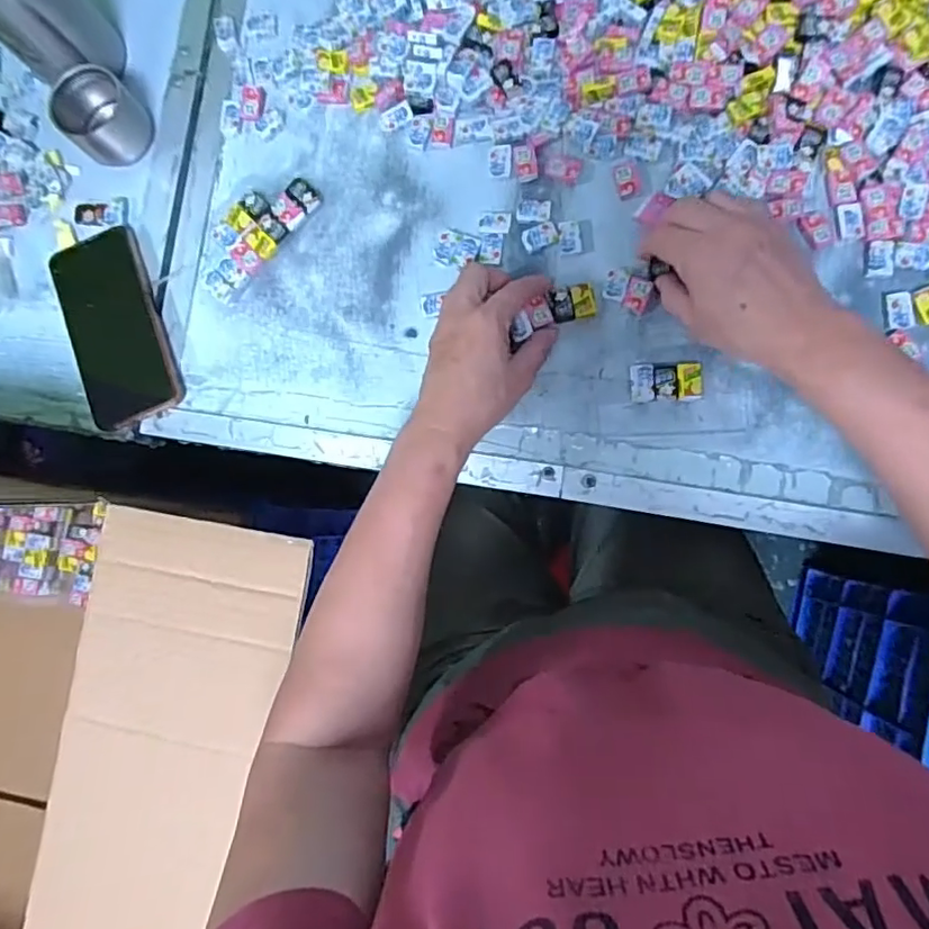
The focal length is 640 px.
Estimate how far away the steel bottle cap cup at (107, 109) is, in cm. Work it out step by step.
Edges: (59, 79), (146, 153)
Real size ~ 9.7 cm
Size in the image = sqrt((146 - 59)**2 + (153 - 79)**2) = 114 px
Depth = focal length * real size / size in the image = 640 * 9.7 / 114 = 54.5 cm
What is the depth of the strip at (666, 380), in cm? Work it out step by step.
Edges: (629, 384), (704, 380)
Real size ~ 5.7 cm
Size in the image = sqrt((704 - 629)**2 + (384 - 380)**2) = 75 px
Depth = focal length * real size / size in the image = 640 * 5.7 / 75 = 48.6 cm
